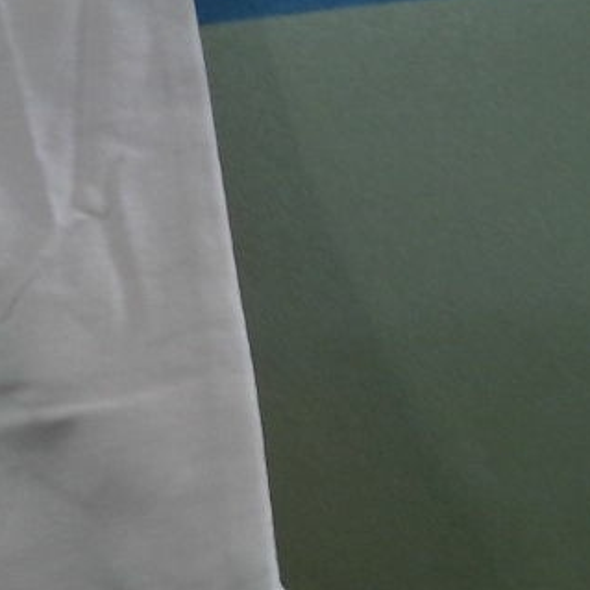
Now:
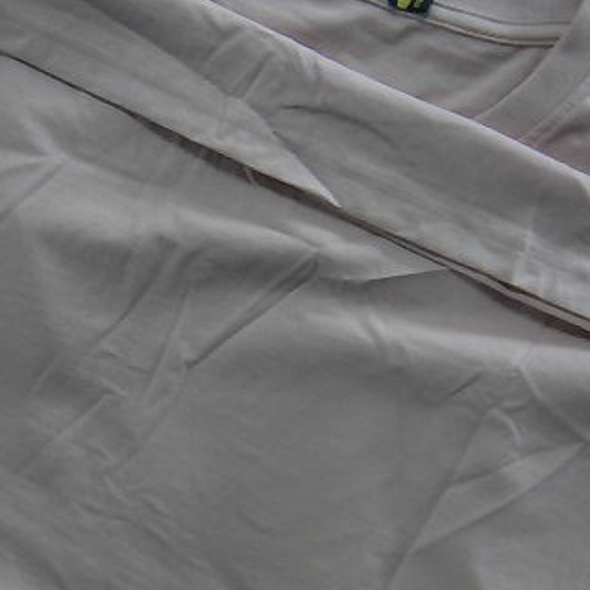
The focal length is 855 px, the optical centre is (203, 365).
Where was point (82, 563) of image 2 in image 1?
out of view
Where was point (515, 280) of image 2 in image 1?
out of view
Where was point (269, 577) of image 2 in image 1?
out of view
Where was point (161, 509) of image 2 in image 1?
out of view
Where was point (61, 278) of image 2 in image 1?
out of view
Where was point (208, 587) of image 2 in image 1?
out of view
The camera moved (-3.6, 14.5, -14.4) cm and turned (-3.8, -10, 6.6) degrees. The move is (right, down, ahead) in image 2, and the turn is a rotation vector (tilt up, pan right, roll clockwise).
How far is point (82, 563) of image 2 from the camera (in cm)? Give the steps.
Same point in image 1: out of view, so can't triangulate
Depth: about 37.7 cm
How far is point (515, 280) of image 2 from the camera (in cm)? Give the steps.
Same point in image 1: out of view, so can't triangulate
Depth: about 33.2 cm
